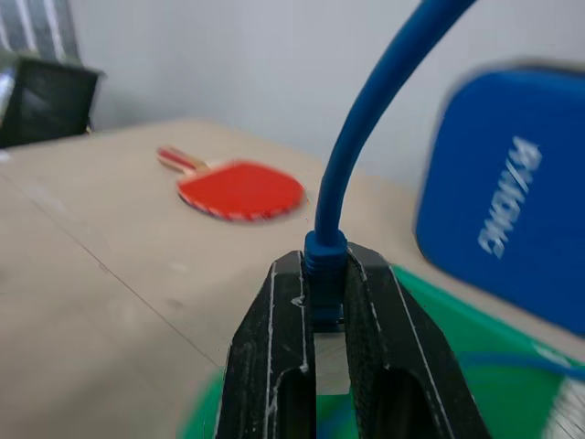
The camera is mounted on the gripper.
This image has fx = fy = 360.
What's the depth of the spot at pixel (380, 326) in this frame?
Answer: Estimated at 6.4 centimetres.
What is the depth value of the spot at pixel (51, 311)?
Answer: 27.0 centimetres, roughly.
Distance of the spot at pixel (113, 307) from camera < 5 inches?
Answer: no
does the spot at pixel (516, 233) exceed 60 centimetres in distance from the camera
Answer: no
